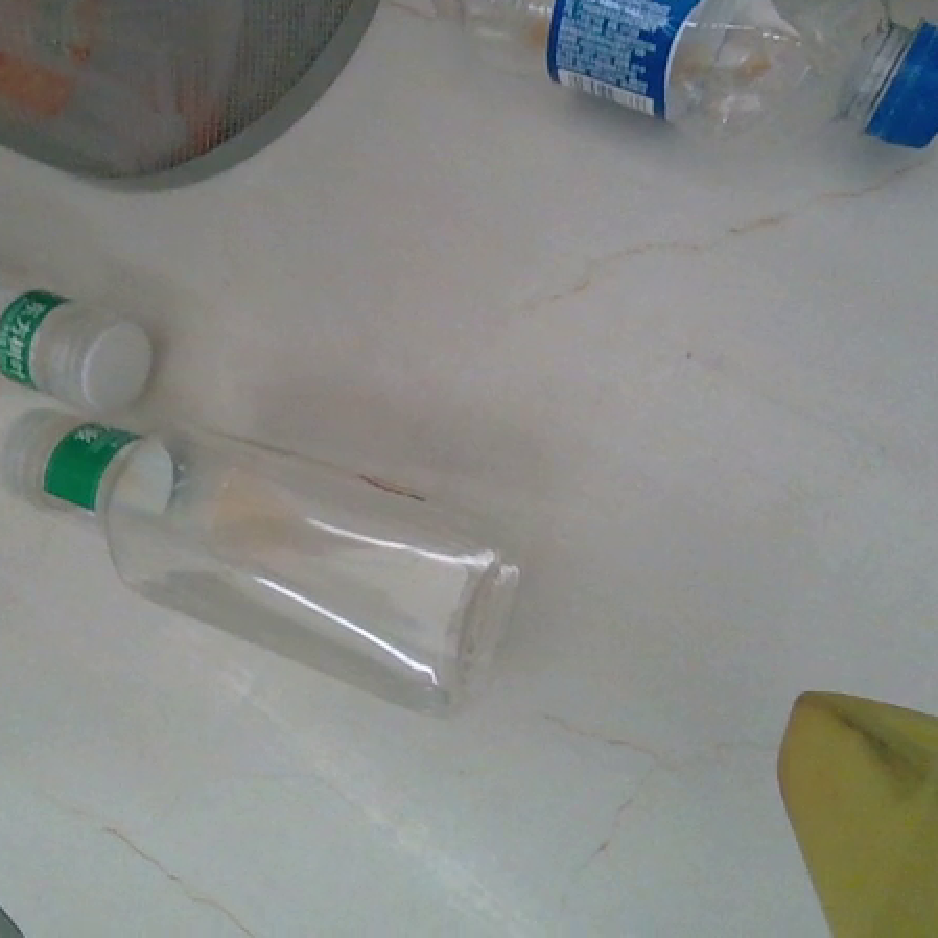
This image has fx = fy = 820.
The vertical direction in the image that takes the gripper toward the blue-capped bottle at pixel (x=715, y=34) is up.
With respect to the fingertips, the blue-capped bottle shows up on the right side of the frame.
